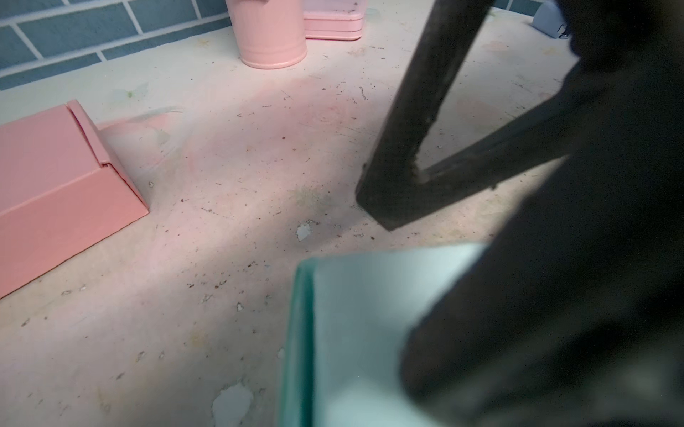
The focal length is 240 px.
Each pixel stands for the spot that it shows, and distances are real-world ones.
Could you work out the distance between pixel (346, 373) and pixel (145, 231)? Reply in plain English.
Measured in 3D, the distance from pixel (346, 373) to pixel (145, 231) is 18.8 cm.
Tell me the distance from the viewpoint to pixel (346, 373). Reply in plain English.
Pixel (346, 373) is at a depth of 4.8 cm.
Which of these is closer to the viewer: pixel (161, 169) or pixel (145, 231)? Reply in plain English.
Of pixel (161, 169) and pixel (145, 231), the shallower in depth is pixel (145, 231).
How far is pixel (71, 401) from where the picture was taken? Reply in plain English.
Pixel (71, 401) appears at a camera distance of 11.8 cm.
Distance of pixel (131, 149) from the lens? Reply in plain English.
Pixel (131, 149) sits 22.5 cm from the camera.
